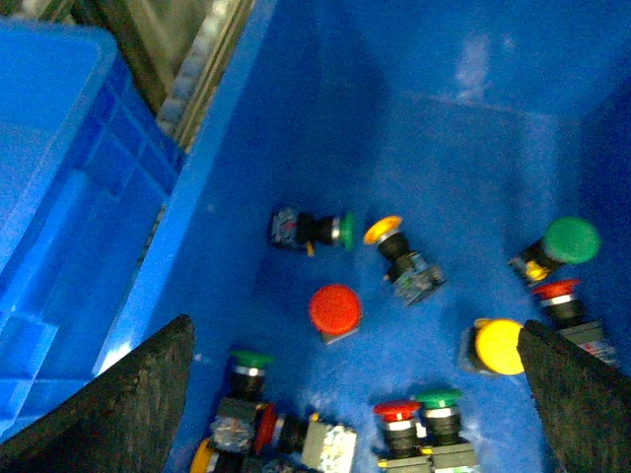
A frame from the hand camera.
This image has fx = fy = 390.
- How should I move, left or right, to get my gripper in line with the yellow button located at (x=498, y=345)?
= right
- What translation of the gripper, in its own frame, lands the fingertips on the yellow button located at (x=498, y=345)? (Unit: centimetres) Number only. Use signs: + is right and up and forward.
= [12.5, -13.8, 13.2]
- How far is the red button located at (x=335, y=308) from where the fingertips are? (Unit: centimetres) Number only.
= 19.4
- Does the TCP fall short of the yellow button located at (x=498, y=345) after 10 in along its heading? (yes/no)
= no
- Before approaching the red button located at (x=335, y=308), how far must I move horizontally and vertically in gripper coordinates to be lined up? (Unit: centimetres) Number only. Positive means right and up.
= [0.6, -12.0]
